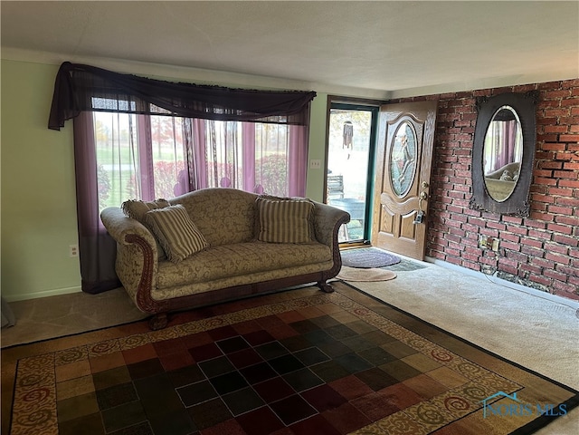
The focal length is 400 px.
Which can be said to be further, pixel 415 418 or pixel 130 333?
pixel 130 333

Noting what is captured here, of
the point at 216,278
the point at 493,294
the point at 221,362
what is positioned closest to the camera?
the point at 221,362

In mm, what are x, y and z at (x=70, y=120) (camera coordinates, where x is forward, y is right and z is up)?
(3518, -1927, 854)

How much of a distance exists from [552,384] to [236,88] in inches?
146

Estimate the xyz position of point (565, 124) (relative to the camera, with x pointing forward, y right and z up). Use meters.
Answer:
(3.67, 2.53, 0.85)

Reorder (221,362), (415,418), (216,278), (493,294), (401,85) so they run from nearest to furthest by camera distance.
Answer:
(415,418), (221,362), (216,278), (493,294), (401,85)

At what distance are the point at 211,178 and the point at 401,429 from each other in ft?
9.81

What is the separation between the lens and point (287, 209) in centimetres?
392

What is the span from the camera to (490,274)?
4.36 meters

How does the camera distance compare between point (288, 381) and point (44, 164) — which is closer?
point (288, 381)

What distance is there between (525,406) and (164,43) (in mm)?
3361

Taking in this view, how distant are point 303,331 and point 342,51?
7.16ft

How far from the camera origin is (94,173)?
363 cm

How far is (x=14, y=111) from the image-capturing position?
3336 mm

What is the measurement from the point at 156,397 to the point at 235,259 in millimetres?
1307

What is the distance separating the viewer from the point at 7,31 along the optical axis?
2695mm

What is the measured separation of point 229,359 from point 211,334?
0.37m

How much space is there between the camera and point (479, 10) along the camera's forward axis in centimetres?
213

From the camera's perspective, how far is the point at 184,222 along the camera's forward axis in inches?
133

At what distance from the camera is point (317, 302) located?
363cm

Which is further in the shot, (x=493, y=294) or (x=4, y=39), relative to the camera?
(x=493, y=294)

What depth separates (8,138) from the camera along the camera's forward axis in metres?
3.34

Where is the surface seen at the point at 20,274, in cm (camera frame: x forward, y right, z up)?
(351, -236, -50)
